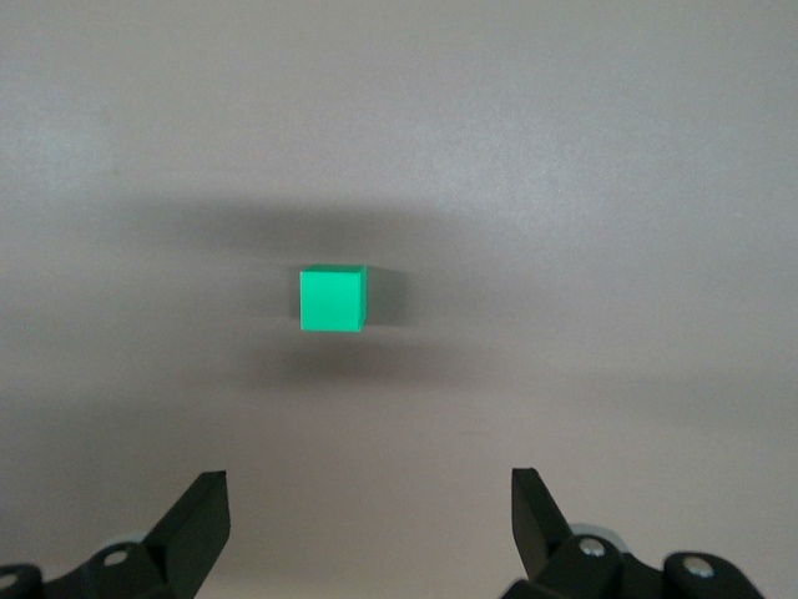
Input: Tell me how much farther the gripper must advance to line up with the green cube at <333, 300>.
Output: 12.3 cm or so.
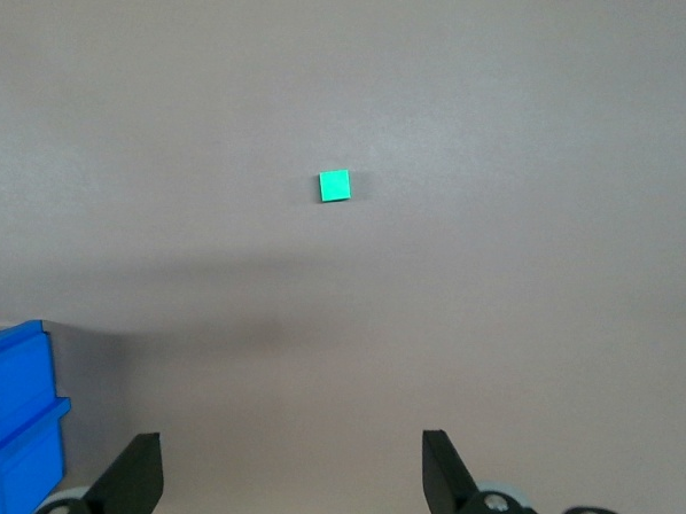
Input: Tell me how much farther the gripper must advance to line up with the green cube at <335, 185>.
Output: 39.8 cm or so.
